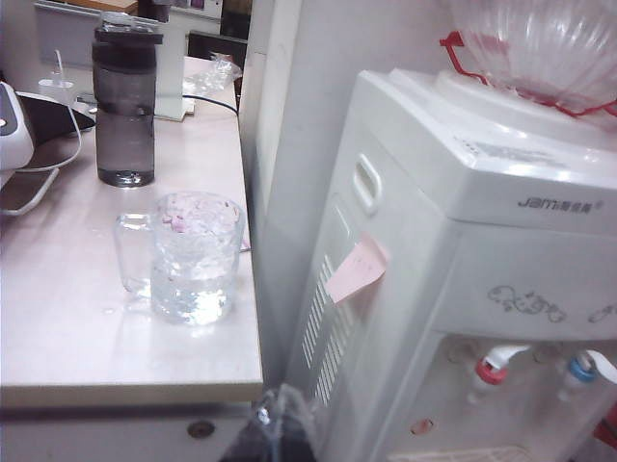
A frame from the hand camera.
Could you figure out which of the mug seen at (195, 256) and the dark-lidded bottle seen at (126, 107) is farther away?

The dark-lidded bottle.

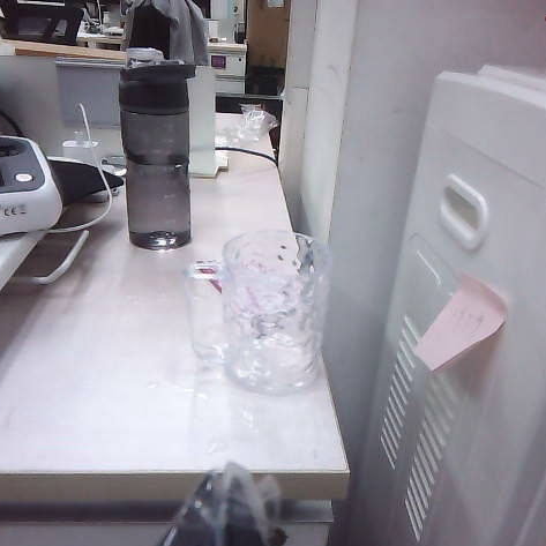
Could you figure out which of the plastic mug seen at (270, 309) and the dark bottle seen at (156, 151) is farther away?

The dark bottle.

